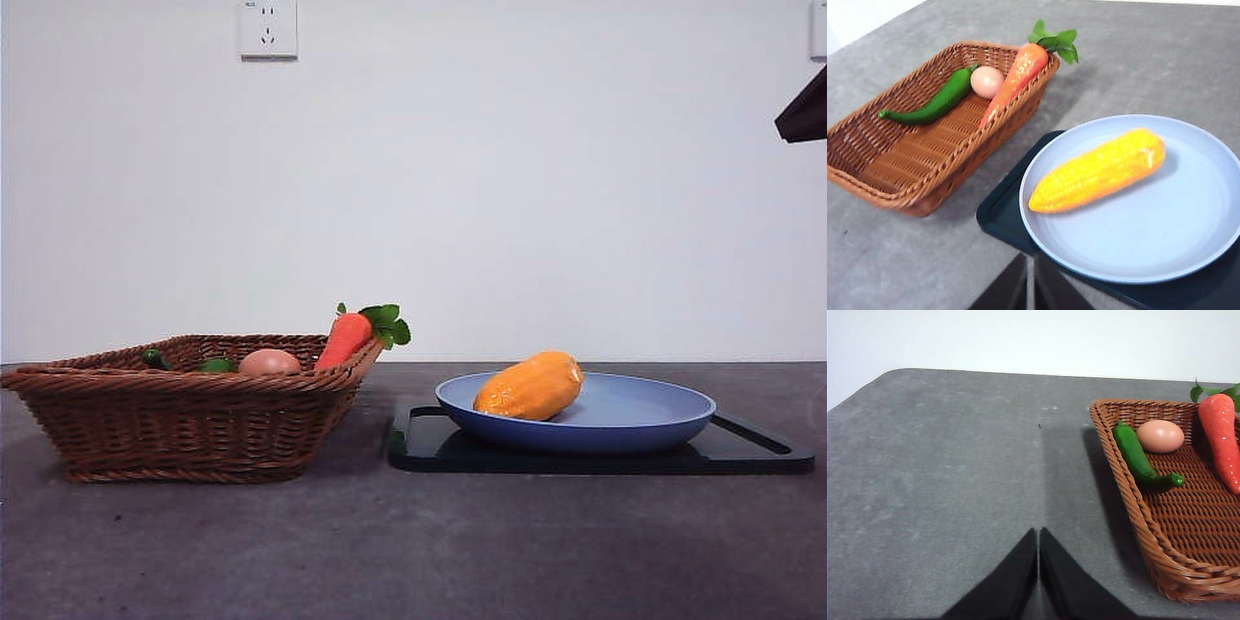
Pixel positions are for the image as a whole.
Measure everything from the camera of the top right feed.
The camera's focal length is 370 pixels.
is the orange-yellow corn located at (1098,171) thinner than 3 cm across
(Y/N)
N.
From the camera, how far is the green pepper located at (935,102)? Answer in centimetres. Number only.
50.3
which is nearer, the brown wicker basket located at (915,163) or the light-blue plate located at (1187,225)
light-blue plate
